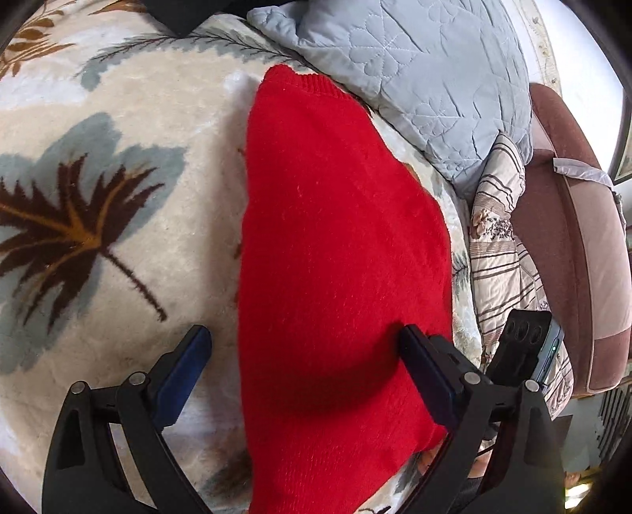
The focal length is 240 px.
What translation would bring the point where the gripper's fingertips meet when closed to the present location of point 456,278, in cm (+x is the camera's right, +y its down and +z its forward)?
(22.7, -0.6, 18.2)

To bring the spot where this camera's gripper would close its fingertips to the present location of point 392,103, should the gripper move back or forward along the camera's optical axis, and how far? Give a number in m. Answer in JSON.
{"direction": "forward", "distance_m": 0.113}

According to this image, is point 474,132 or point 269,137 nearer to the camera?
point 269,137

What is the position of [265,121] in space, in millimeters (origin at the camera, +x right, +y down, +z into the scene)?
(-21, -75, 117)

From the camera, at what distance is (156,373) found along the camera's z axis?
0.069 metres

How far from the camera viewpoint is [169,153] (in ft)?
0.361

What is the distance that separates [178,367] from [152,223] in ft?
0.223

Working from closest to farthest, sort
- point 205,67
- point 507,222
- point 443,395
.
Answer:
1. point 443,395
2. point 205,67
3. point 507,222

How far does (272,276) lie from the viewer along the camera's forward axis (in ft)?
0.319

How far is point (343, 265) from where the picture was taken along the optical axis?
10.1 centimetres

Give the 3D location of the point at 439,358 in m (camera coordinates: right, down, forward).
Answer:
(0.053, 0.039, 0.080)

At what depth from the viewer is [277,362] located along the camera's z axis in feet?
0.298

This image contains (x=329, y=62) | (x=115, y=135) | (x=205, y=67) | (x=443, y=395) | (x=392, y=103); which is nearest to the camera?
(x=443, y=395)

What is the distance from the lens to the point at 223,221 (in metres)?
0.125

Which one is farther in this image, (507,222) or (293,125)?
(507,222)

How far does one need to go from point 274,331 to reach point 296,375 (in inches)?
0.79

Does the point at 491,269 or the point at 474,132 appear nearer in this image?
the point at 474,132

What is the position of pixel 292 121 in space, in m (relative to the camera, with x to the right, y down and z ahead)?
(-0.006, -0.075, 0.119)

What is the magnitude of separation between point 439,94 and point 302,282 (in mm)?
321

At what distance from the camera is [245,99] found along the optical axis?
5.87 inches

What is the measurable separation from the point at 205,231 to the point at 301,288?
6.0 centimetres

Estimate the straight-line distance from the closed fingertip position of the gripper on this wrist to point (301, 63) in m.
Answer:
0.256

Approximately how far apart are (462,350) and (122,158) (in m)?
0.402

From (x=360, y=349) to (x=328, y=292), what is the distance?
2.9 centimetres

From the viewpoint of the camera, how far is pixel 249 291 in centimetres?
9.9

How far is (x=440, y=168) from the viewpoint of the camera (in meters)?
0.368

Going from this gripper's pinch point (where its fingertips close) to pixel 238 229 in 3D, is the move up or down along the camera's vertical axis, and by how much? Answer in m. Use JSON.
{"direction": "up", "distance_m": 0.051}
